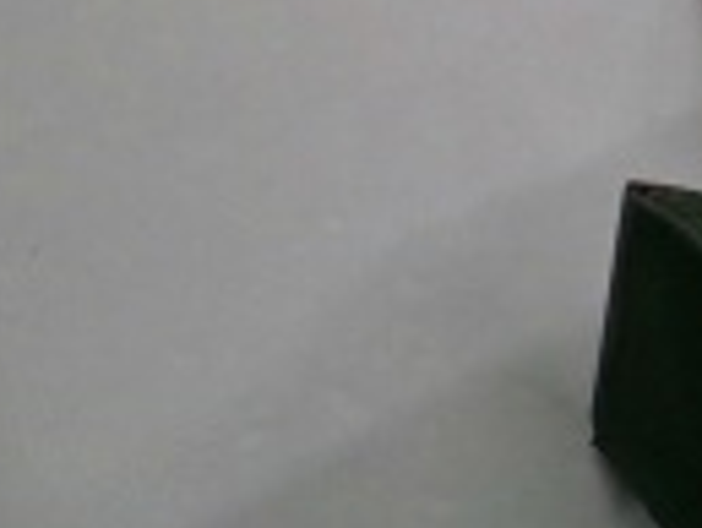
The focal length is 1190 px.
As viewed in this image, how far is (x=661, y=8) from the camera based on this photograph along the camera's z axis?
0.135m

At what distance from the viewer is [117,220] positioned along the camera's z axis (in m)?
0.113

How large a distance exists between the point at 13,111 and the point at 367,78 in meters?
0.037

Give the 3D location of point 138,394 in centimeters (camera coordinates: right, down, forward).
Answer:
(-1.9, 1.2, 10.6)

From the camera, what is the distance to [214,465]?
105 millimetres

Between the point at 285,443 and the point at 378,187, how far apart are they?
28mm

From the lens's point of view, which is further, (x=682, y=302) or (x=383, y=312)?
(x=383, y=312)

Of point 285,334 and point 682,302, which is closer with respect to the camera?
point 682,302

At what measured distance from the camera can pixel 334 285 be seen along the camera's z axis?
0.375 feet

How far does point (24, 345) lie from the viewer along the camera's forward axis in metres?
0.106

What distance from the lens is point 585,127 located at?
0.127 m

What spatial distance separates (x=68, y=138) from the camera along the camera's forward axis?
116mm

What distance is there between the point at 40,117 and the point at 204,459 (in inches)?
1.52

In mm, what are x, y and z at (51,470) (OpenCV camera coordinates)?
(-26, 18, 102)

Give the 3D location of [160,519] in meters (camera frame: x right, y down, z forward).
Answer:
(-0.017, 0.022, 0.102)

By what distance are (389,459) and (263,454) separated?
0.011 metres

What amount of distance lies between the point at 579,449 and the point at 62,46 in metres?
0.064

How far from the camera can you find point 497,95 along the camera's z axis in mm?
127

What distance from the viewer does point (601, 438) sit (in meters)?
0.111
